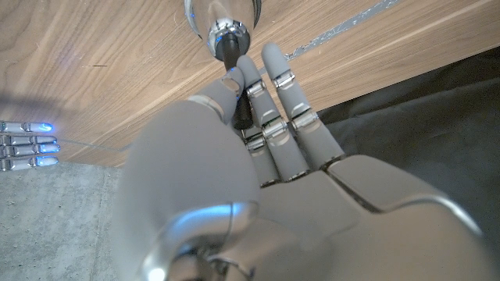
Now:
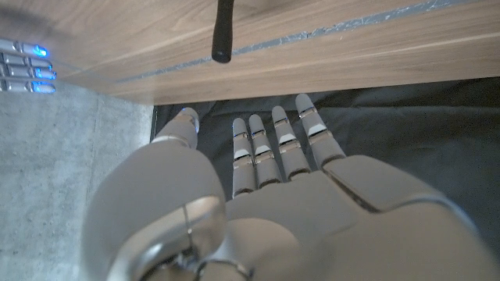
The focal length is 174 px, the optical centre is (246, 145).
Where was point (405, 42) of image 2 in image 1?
[378, 42]
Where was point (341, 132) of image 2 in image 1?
[349, 144]
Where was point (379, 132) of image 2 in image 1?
[386, 133]
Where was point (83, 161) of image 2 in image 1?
[87, 241]
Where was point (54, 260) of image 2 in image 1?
out of view
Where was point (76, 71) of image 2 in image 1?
[83, 147]
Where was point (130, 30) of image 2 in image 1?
[132, 92]
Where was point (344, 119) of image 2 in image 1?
[347, 130]
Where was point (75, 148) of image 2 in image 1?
[79, 228]
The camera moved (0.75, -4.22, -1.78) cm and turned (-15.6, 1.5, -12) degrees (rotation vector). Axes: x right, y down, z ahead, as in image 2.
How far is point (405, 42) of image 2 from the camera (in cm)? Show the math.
Same point in image 1: (378, 42)
Lens distortion: small, but non-square pixels can throw off triangulation
Depth ≈ 29.2 cm
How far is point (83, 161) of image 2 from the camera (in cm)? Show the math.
Same point in image 1: (87, 241)
Lens distortion: small, but non-square pixels can throw off triangulation
Depth ≈ 72.2 cm
